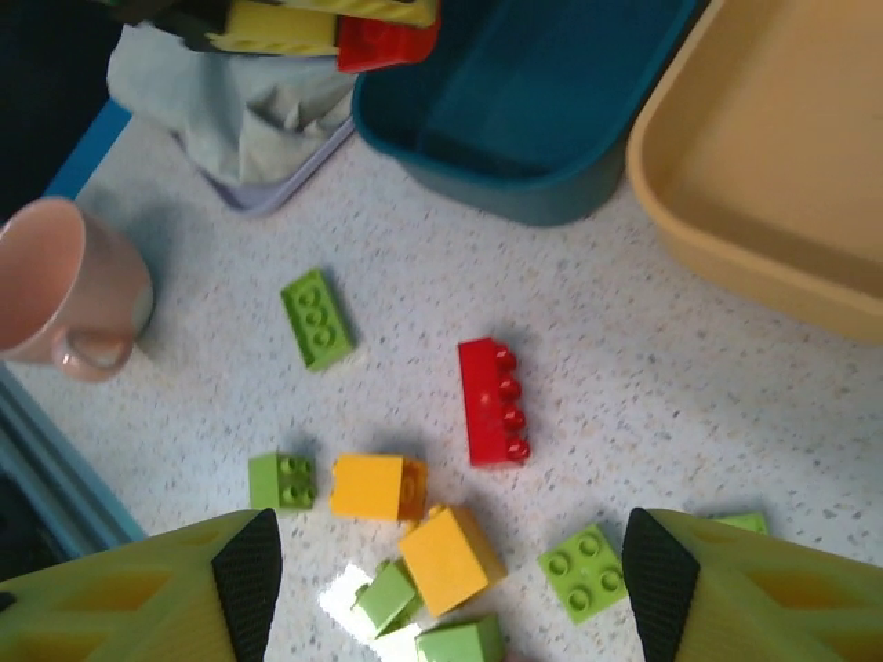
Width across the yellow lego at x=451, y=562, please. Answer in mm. 40 mm
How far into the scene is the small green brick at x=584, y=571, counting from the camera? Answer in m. 0.236 m
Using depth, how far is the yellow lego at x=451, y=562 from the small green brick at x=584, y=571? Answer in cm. 5.9 cm
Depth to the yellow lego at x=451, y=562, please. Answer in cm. 24.6 cm
